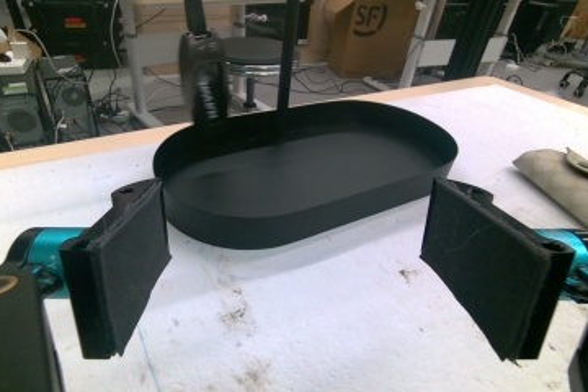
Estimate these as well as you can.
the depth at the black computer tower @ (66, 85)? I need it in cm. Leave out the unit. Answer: 140.0
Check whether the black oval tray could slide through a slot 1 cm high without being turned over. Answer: no
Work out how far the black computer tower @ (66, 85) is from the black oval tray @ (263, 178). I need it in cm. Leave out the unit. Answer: 139.6
